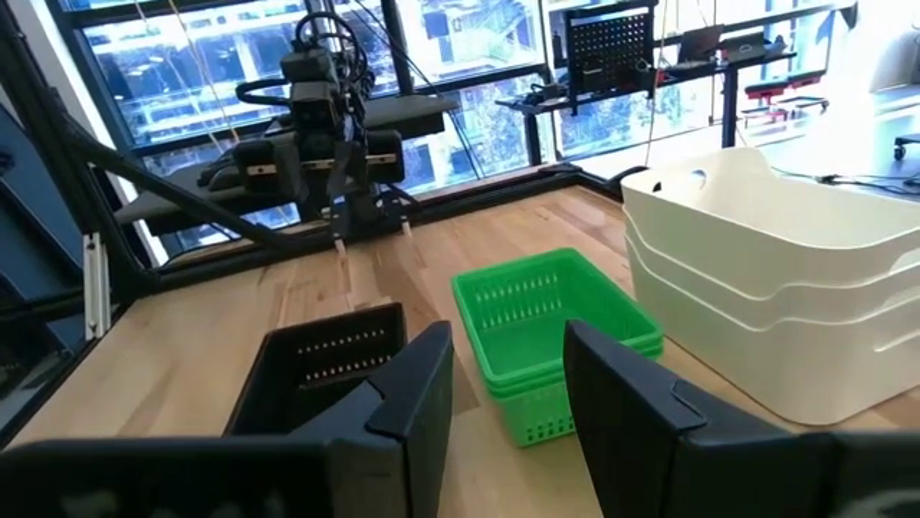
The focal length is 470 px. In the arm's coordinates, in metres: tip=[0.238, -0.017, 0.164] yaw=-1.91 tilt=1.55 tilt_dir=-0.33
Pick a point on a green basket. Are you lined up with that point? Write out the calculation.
Green basket: at (519, 297)
Where the gripper would land if lowered vertically: below the picture
Offset right in the picture: about 0.014 m
Offset up in the picture: about 0.304 m
Picture right, in the arm's axes = (cos(yaw), sin(yaw)) = (cos(-1.91), sin(-1.91)) = (-0.333, -0.943)
Picture up, in the arm's axes = (-sin(yaw), cos(yaw)) = (0.943, -0.333)
Move = offset right * picture right + offset up * picture up = 0.014 * (-0.333, -0.943) + 0.304 * (0.943, -0.333) = (0.282, -0.114) m
New position = tip + move = (0.238, -0.017) + (0.282, -0.114) = (0.520, -0.131) m
Distance to move = sqrt(0.282^2 + (-0.114)^2) = 0.304 m
Lined up (within 0.02 m)? 0.304 >= 0.02, so no
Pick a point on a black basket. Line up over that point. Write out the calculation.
Black basket: at (321, 354)
Where the gripper would land if lowered vertically: below the picture
Offset right in the picture: about -0.165 m
Offset up in the picture: about 0.250 m
Picture right, in the arm's axes = (cos(yaw), sin(yaw)) = (cos(-1.91), sin(-1.91)) = (-0.333, -0.943)
Picture up, in the arm's axes = (-sin(yaw), cos(yaw)) = (0.943, -0.333)
Move = offset right * picture right + offset up * picture up = -0.165 * (-0.333, -0.943) + 0.250 * (0.943, -0.333) = (0.291, 0.072) m
New position = tip + move = (0.238, -0.017) + (0.291, 0.072) = (0.529, 0.055) m
Distance to move = sqrt(0.291^2 + 0.072^2) = 0.300 m
Lined up before the move (within 0.02 m)? 0.300 >= 0.02, so no
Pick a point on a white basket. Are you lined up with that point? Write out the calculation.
White basket: at (820, 371)
Where the gripper would land if lowered vertically: below the picture
Offset right in the picture: about 0.172 m
Offset up in the picture: about 0.130 m
Picture right, in the arm's axes = (cos(yaw), sin(yaw)) = (cos(-1.91), sin(-1.91)) = (-0.333, -0.943)
Picture up, in the arm's axes = (-sin(yaw), cos(yaw)) = (0.943, -0.333)
Move = offset right * picture right + offset up * picture up = 0.172 * (-0.333, -0.943) + 0.130 * (0.943, -0.333) = (0.065, -0.205) m
New position = tip + move = (0.238, -0.017) + (0.065, -0.205) = (0.303, -0.222) m
Distance to move = sqrt(0.065^2 + (-0.205)^2) = 0.215 m
Lined up (within 0.02 m)? 0.215 >= 0.02, so no
